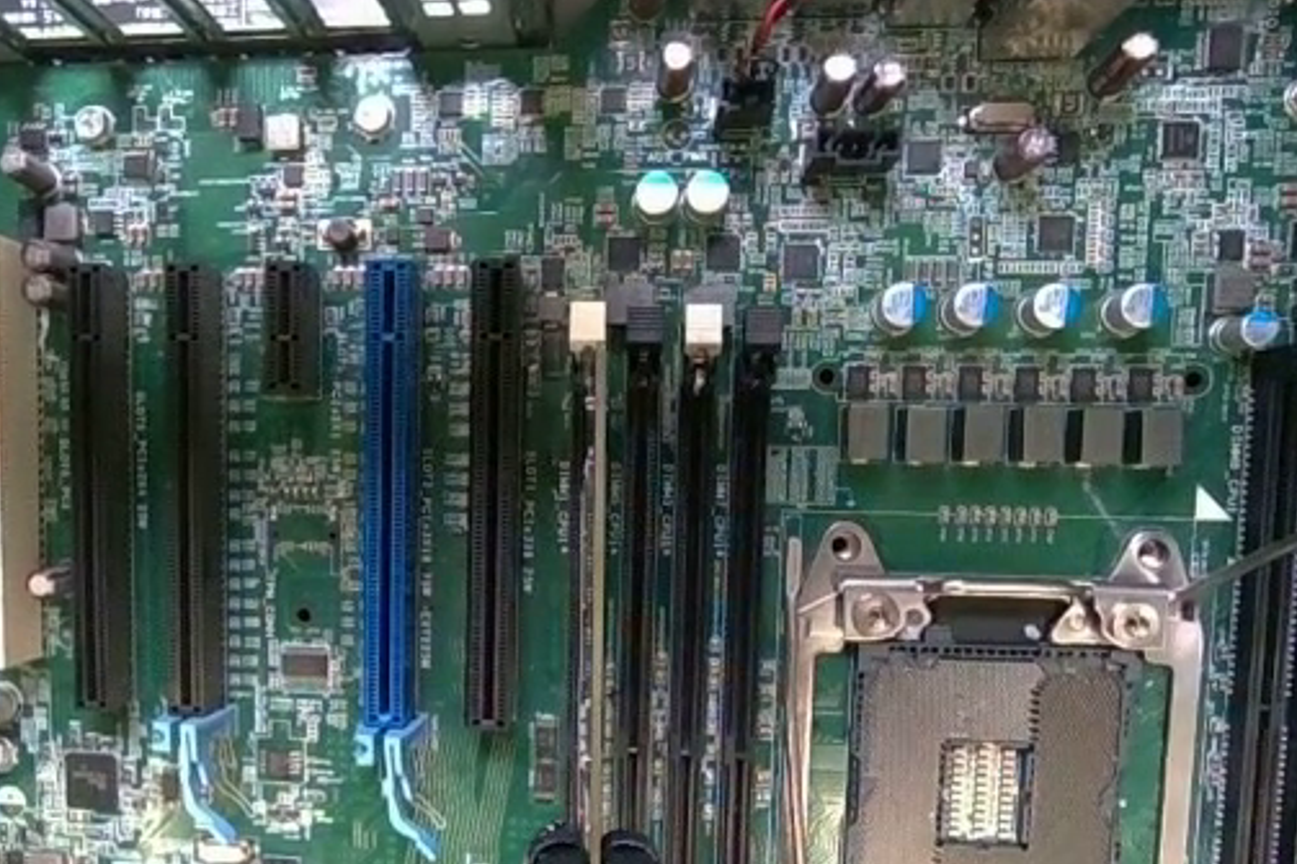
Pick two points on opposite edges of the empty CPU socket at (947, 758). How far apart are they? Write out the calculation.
Real span ≈ 7.3 cm
Edges: (804, 755), (1195, 765)
Apparent span = √((1195 - 804)² + (765 - 755)²) = 391 px
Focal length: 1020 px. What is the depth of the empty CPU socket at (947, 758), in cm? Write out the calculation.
Depth = focal length × real span / apparent span = 1020 × 7.3 / 391 = 19.0 cm
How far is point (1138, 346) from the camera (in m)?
0.19
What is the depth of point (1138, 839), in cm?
19.3
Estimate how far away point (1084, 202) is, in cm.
18.6
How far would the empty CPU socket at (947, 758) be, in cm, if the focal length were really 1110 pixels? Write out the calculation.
Depth = focal length × real span / apparent span = 1110 × 7.3 / 391 = 20.7 cm
